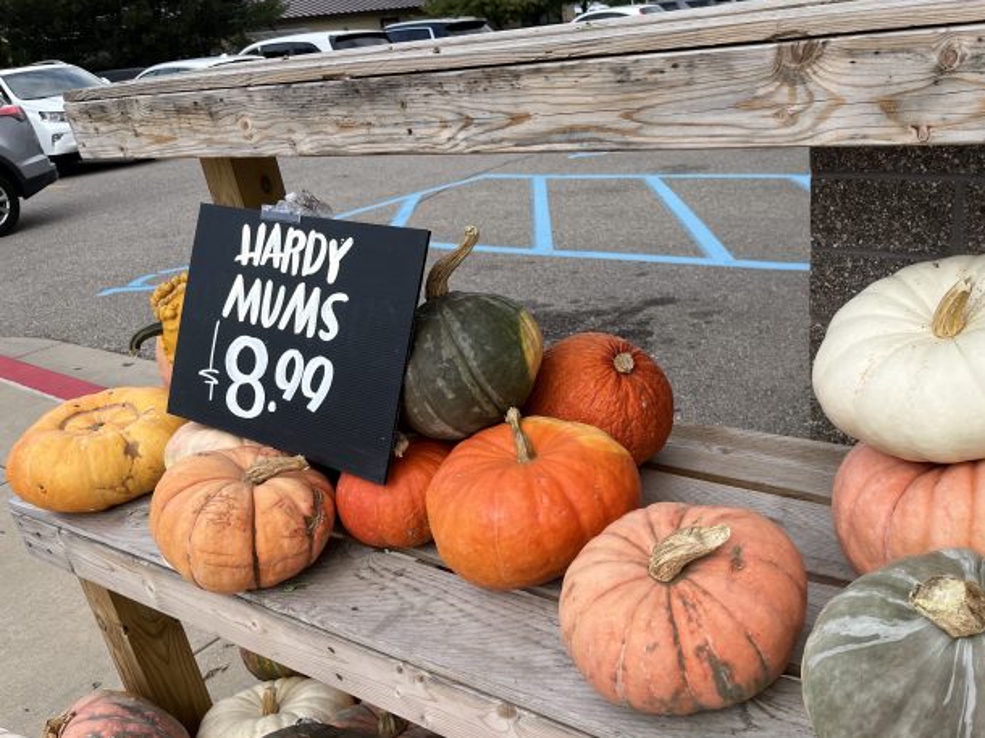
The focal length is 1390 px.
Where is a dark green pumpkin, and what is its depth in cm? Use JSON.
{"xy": [976, 717], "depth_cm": 111.0}
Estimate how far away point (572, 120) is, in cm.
133.7
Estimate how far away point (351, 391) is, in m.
1.676
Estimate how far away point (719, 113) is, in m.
1.247
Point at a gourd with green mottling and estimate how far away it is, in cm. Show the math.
Location: (467, 356)
Opposite edges: (454, 440), (477, 230)
Apparent size = sqrt((477 - 454)**2 + (440 - 230)**2) = 211 px
Actual size ~ 25.1 cm
Depth = focal length * actual size / apparent size = 1390 * 25.1 / 211 = 165.4 cm
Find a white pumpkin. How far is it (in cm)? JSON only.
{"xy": [968, 354], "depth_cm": 131.4}
